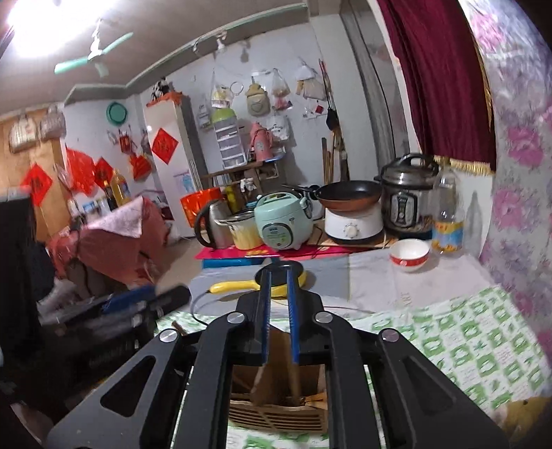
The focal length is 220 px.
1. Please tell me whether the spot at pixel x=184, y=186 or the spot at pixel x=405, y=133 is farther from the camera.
The spot at pixel x=184, y=186.
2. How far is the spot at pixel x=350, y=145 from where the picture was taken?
About 192 cm.
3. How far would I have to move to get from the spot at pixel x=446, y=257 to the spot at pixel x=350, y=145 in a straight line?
About 168 cm.
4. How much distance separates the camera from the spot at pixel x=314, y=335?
About 7 cm.
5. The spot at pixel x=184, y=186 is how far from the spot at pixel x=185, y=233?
About 66 cm.
